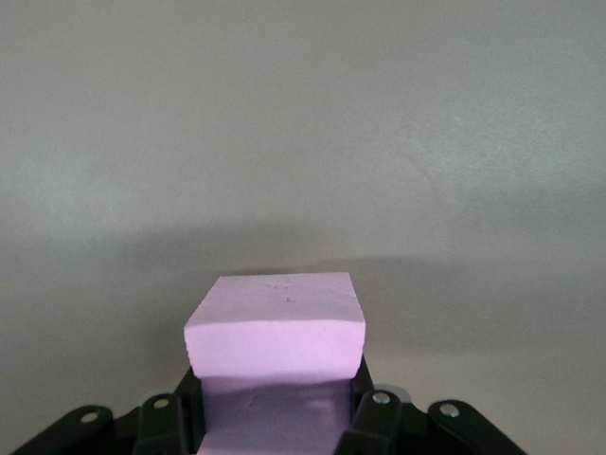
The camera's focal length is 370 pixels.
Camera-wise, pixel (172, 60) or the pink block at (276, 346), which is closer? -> Comparing pixel (172, 60) with the pink block at (276, 346), the nearer to the camera is the pink block at (276, 346).
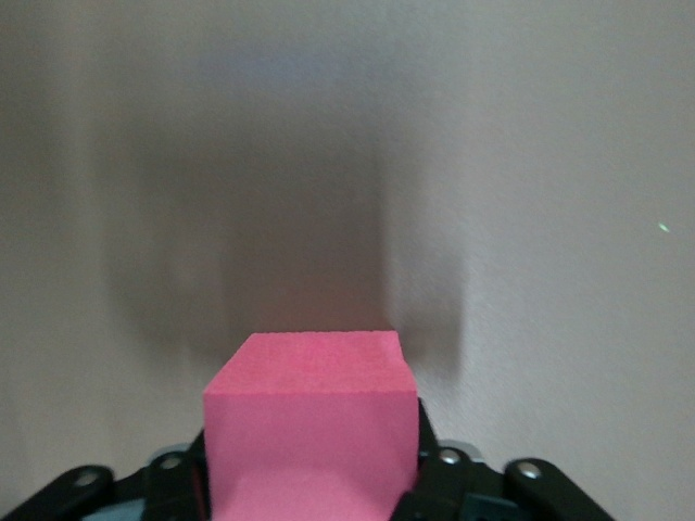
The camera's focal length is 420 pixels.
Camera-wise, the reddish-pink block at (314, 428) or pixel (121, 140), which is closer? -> Comparing the reddish-pink block at (314, 428) with pixel (121, 140), the nearer to the camera is the reddish-pink block at (314, 428).
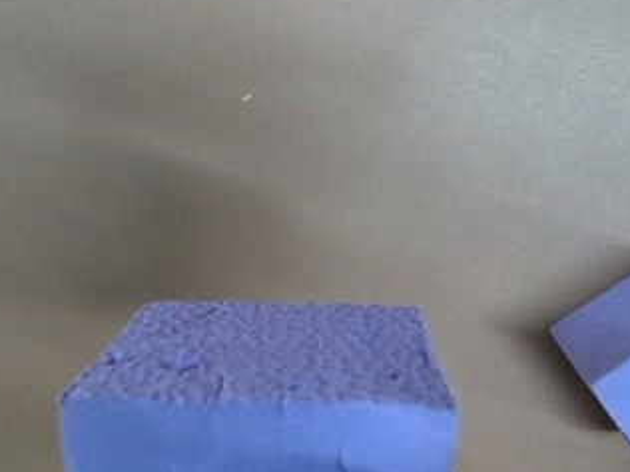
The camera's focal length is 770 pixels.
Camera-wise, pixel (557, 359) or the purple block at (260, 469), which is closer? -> Comparing pixel (557, 359) with the purple block at (260, 469), the nearer to the camera is the purple block at (260, 469).
